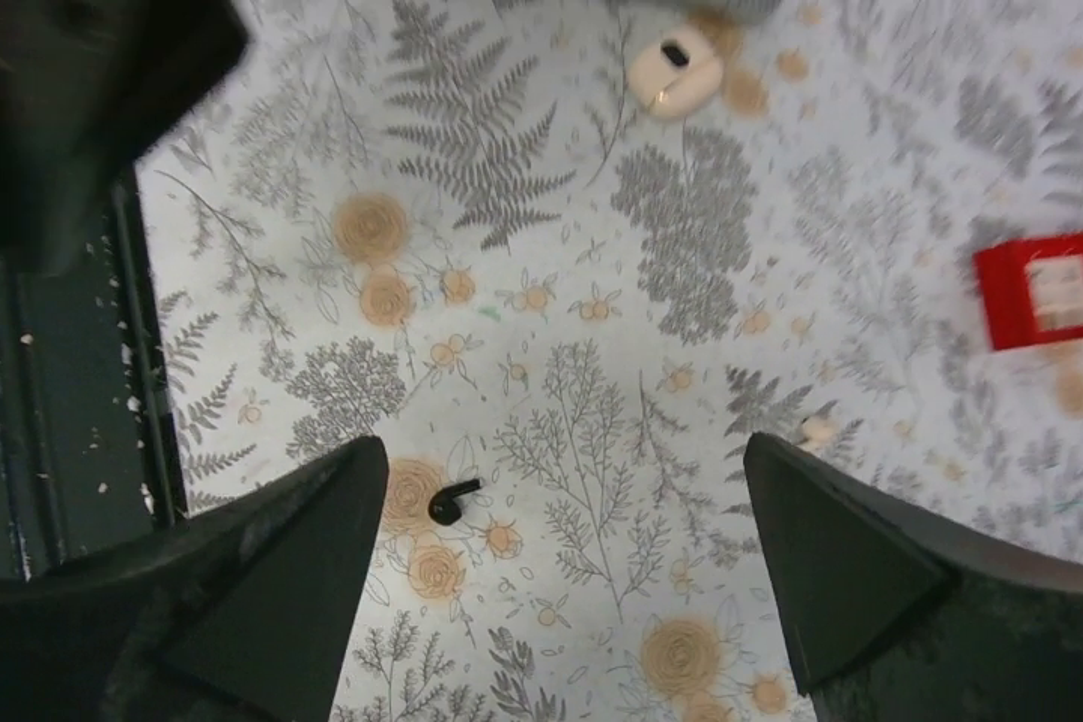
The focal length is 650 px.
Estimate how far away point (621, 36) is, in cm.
39.0
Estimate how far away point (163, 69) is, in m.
0.147
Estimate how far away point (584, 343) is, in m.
0.366
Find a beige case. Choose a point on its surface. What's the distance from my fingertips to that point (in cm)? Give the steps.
Where the fingertips would meet: pixel (565, 448), depth ≈ 14.9 cm
Beige case: pixel (671, 89), depth ≈ 37.0 cm
Forward = object depth - fingertip depth = 37.0 - 14.9 = 22.1 cm
Right of the fingertips ≈ 5.9 cm
Down from the fingertips ≈ -17.7 cm
Distance = √(forward² + right² + down²) = √(22.1² + 5.9² + (-17.7)²) = 28.9 cm
